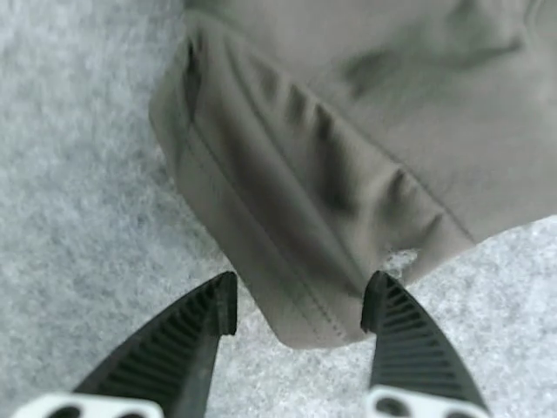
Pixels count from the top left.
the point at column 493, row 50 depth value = 6.5 inches.
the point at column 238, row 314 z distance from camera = 6.0 inches.
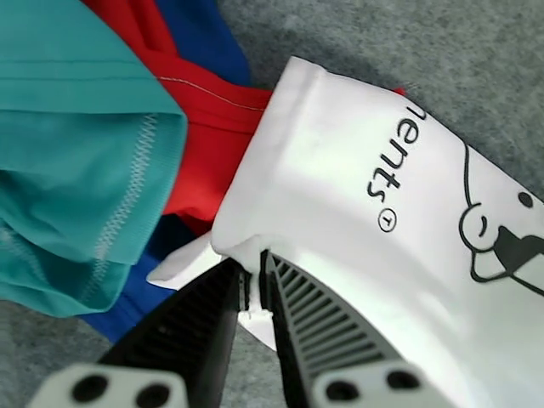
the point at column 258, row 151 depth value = 6.2 inches.
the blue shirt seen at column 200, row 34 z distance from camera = 6.9 inches.
